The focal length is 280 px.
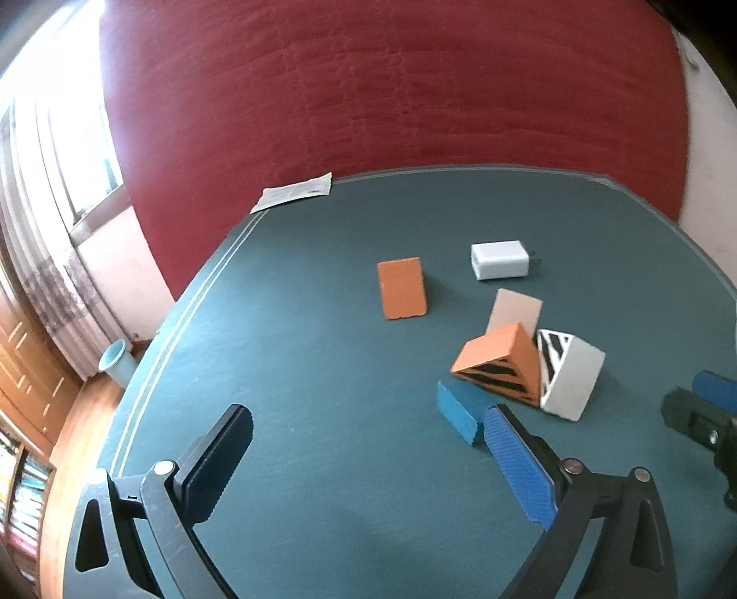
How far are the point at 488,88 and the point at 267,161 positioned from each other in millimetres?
543

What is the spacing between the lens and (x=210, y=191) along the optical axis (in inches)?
24.30

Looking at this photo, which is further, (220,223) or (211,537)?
(220,223)

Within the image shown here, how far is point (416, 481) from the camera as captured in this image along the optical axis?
0.15 meters

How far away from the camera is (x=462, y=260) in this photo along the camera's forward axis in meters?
0.29

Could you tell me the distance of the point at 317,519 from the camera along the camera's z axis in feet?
0.45

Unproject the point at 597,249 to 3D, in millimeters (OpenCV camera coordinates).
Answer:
(299, -86, 269)

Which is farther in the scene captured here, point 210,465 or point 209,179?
point 209,179

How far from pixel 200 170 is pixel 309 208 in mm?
379

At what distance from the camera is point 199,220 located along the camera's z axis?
2.197 feet

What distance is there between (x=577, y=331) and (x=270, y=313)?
29.7 cm

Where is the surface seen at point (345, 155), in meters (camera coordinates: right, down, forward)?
(-0.044, -0.362, 0.568)

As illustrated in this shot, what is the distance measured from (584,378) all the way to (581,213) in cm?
36.1

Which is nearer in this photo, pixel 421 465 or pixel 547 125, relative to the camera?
pixel 421 465

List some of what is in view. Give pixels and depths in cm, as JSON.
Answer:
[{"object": "teal table", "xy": [323, 369], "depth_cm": 22.2}, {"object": "flat orange block", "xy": [401, 288], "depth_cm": 24.2}, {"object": "orange striped wedge", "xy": [500, 364], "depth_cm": 15.3}, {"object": "white charger", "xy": [500, 261], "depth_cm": 24.6}, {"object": "blue block", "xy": [456, 410], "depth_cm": 15.9}, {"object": "pale pink block", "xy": [516, 311], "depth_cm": 18.3}]

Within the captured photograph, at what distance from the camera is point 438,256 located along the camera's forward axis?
0.31m

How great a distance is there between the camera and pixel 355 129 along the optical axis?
0.53 meters

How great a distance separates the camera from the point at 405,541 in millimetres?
119
